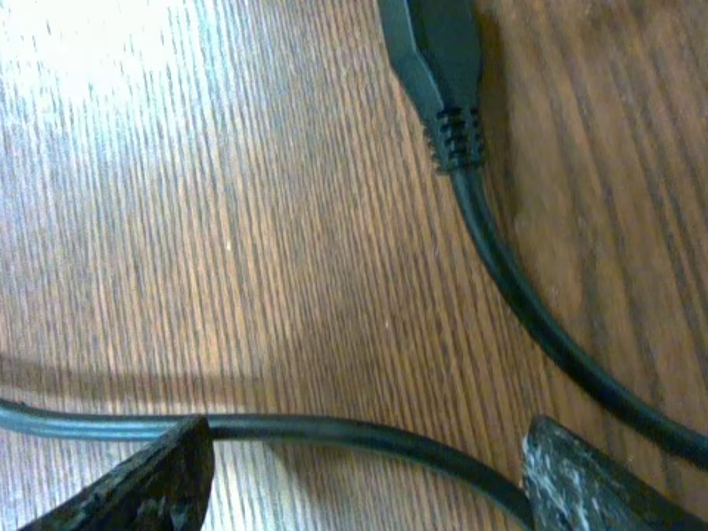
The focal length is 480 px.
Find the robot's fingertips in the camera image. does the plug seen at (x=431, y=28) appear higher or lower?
higher
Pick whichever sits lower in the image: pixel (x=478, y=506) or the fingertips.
pixel (x=478, y=506)
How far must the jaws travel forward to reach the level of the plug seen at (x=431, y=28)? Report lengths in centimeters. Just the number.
4.4
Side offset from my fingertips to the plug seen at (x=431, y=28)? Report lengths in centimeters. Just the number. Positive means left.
-1.3
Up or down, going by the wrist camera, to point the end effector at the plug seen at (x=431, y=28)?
up
